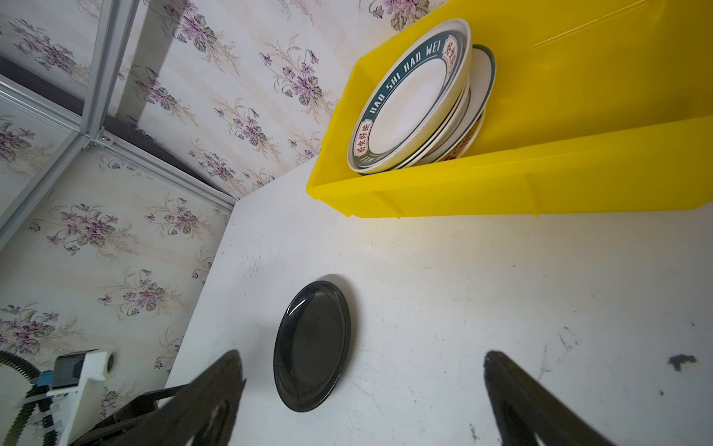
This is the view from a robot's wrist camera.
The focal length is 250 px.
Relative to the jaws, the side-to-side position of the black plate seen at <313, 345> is 6.2 cm left.
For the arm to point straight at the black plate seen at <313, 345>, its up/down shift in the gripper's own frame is 20.9 cm down.
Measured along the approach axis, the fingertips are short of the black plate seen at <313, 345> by 17.3 cm.
